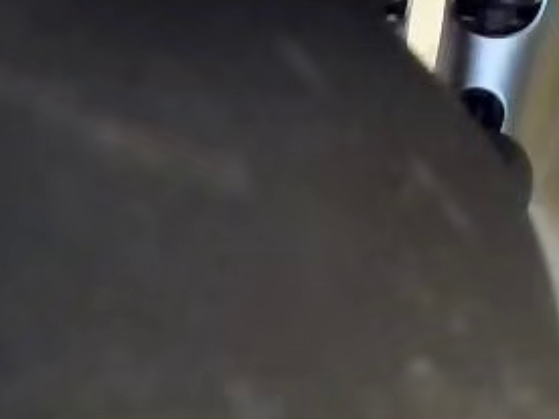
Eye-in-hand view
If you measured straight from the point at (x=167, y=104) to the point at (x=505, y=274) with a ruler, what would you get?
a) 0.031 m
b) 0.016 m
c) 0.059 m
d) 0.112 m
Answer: a
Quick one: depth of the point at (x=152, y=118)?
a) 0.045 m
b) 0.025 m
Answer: a
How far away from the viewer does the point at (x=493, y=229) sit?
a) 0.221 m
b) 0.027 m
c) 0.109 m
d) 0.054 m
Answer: d
